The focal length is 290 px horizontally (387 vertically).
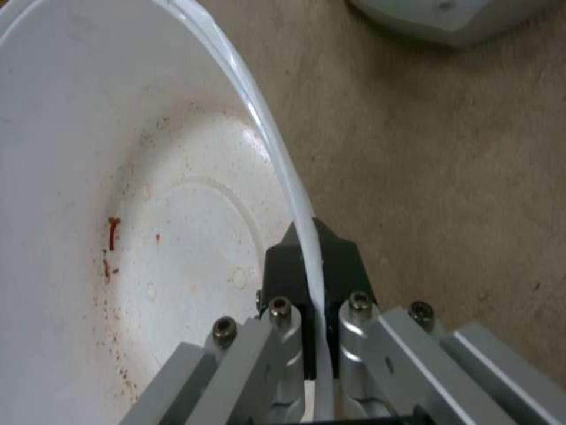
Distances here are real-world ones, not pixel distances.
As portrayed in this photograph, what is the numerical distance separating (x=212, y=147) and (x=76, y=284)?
0.499 ft

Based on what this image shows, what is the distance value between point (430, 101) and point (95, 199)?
2.015 ft

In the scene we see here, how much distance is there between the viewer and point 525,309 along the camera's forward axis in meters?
0.56

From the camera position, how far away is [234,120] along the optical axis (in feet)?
0.70

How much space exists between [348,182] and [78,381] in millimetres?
586

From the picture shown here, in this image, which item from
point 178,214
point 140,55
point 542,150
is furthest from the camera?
point 542,150

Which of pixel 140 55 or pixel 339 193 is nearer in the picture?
pixel 140 55

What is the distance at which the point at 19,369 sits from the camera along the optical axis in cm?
21.5

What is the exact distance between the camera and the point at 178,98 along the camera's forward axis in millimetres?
214

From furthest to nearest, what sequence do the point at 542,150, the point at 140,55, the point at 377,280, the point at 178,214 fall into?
1. the point at 377,280
2. the point at 542,150
3. the point at 178,214
4. the point at 140,55

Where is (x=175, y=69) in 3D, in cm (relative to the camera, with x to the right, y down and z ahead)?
(-7.1, -7.2, 19.2)

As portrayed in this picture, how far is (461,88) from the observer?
576 mm

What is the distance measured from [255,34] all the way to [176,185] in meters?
0.65

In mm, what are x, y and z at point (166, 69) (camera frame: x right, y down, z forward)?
(-78, -73, 193)

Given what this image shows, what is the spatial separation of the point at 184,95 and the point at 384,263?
1.889 ft

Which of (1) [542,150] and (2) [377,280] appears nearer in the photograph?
(1) [542,150]

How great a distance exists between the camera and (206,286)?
231mm

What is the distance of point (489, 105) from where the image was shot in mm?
557

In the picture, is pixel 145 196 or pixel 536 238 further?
pixel 536 238

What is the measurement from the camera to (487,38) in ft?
1.80

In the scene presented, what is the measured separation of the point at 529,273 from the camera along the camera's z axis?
0.55 metres

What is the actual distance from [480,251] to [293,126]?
46.9 centimetres

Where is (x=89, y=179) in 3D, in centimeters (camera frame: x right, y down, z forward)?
(-16.1, -2.2, 24.0)
